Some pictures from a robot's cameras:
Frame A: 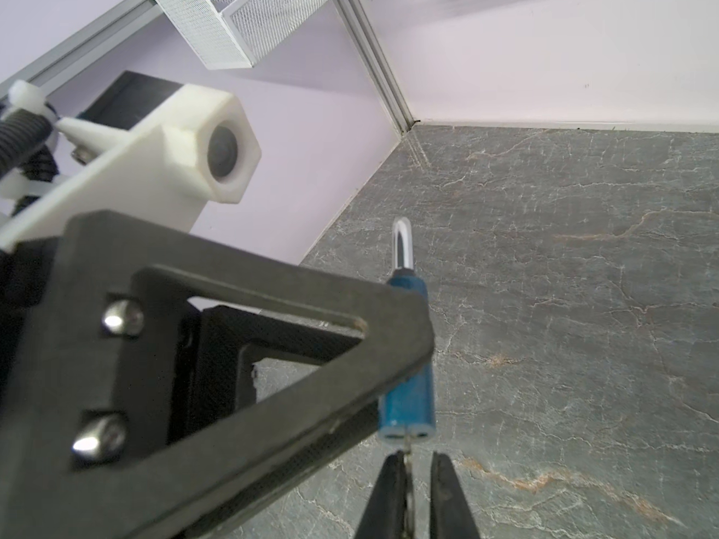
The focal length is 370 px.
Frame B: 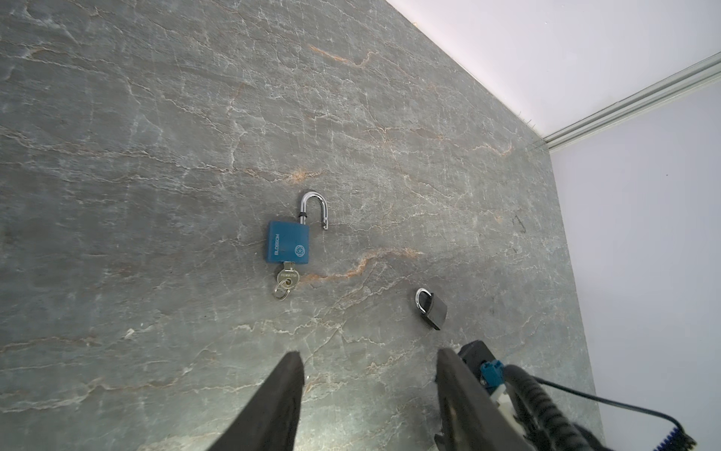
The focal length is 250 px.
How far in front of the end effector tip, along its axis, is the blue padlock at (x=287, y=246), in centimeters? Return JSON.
{"result_cm": 13.5}
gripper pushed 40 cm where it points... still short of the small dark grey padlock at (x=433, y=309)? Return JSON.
{"result": false}
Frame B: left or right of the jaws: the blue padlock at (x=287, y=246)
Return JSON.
{"result": "left"}
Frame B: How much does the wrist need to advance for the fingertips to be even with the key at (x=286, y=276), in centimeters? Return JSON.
{"result_cm": 12.5}
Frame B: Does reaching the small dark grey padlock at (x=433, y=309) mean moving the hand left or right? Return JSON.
{"result": "right"}
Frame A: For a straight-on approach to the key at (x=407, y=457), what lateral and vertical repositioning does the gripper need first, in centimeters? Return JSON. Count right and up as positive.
{"right_cm": -0.1, "up_cm": 0.8}
